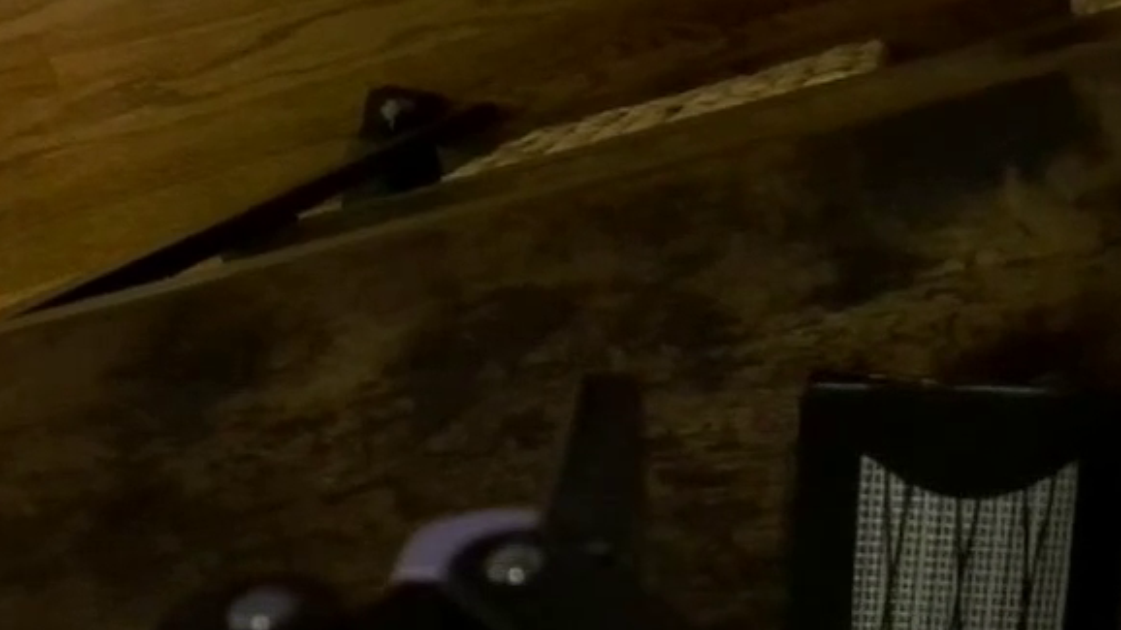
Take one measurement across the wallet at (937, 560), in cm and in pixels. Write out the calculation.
True size: about 9.1 cm
Edges: (789, 550), (1119, 574)
Size in the image = sqrt((1119 - 789)^2 + (574 - 550)^2) = 331 px
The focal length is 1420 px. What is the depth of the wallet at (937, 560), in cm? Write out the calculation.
Depth = focal length * true size / size in the image = 1420 * 9.1 / 331 = 39.0 cm
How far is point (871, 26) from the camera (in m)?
1.128
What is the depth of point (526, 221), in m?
0.400
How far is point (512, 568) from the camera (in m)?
0.113
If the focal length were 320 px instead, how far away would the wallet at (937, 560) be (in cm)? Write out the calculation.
Depth = focal length * true size / size in the image = 320 * 9.1 / 331 = 8.8 cm
